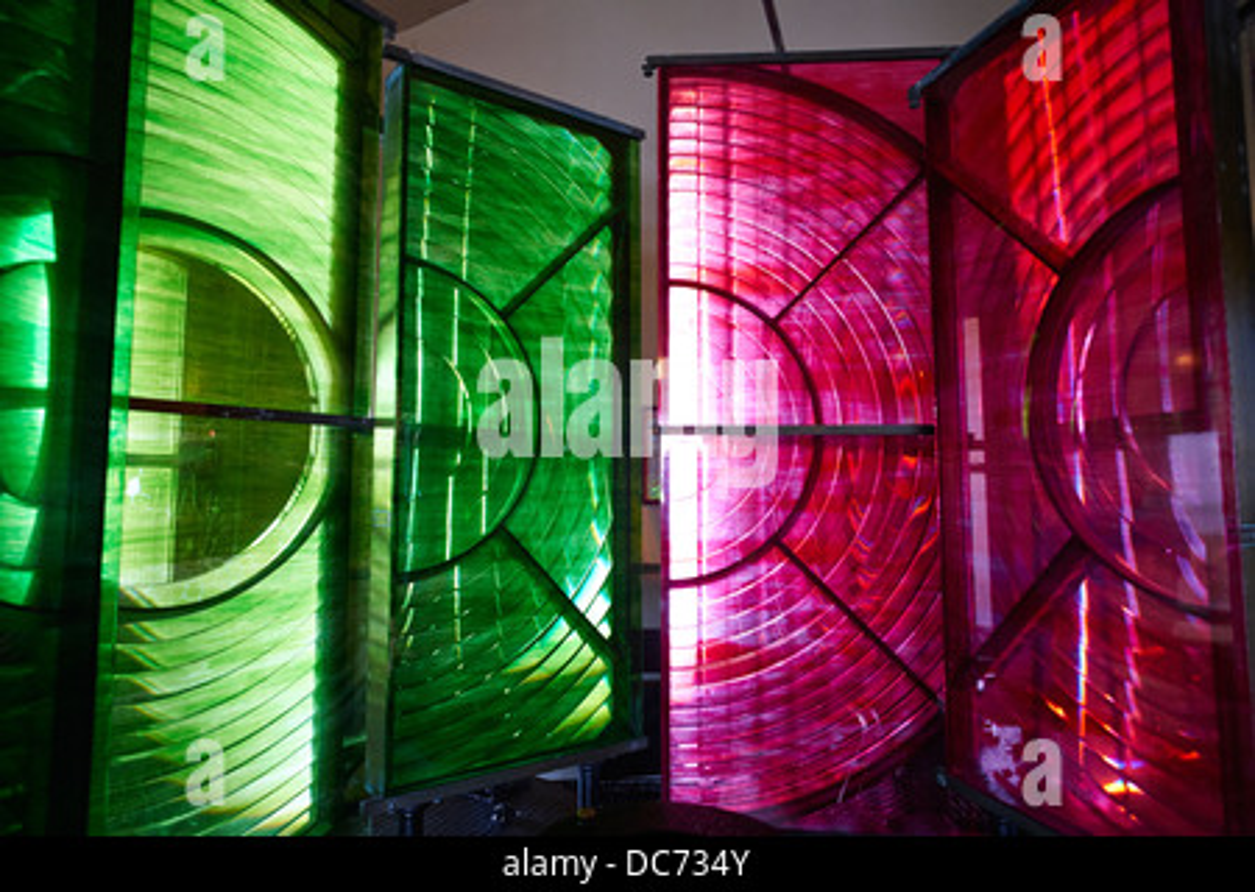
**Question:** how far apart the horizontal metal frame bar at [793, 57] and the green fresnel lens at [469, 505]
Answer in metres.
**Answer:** about 0.770 m

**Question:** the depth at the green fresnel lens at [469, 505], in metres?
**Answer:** about 1.113 m

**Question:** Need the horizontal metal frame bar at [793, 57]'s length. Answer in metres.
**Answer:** about 0.435 m

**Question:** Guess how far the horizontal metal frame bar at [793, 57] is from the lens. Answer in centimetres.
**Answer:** about 116.6 cm

